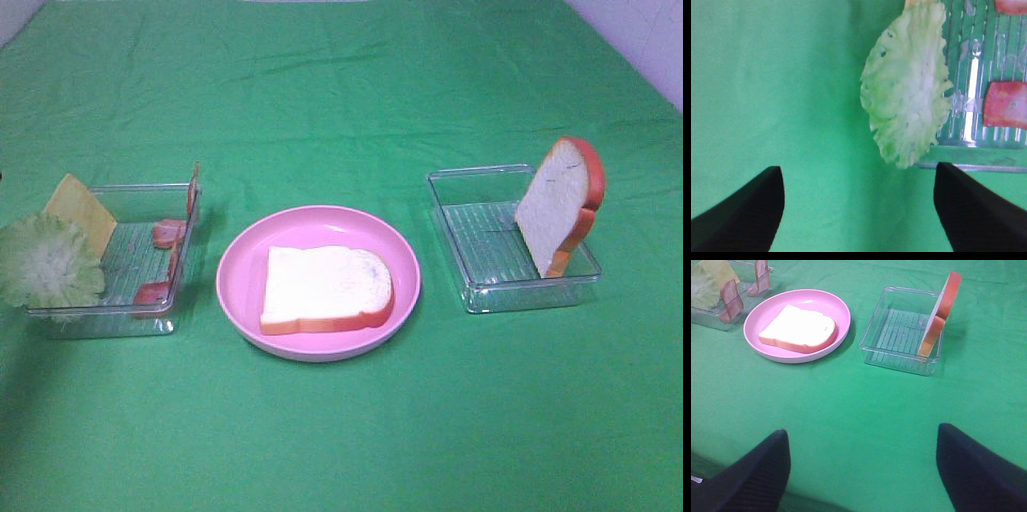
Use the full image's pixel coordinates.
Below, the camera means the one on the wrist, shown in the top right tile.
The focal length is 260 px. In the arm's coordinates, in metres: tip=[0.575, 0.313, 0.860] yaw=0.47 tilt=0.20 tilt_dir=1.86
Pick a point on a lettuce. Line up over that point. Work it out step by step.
Lettuce: at (909, 90)
Going straight down, the gripper lands at: (850, 126)
Error right in the picture ≈ 0.040 m
Error up in the picture ≈ 0.039 m
Picture right, in the arm's axes = (cos(yaw), sin(yaw)) = (cos(0.47), sin(0.47)) = (0.892, 0.453)
Picture up, in the arm's axes = (-sin(yaw), cos(yaw)) = (-0.453, 0.892)
Move = error right × picture right + error up × picture up = 0.040 × (0.892, 0.453) + 0.039 × (-0.453, 0.892) = (0.018, 0.053) m
Goal = tip + move = (0.575, 0.313) + (0.018, 0.053) = (0.593, 0.366) m
Distance to move = √(0.018² + 0.053²) = 0.056 m
Lined up before moving (within 0.02 m)? 0.056 ≥ 0.02, so no
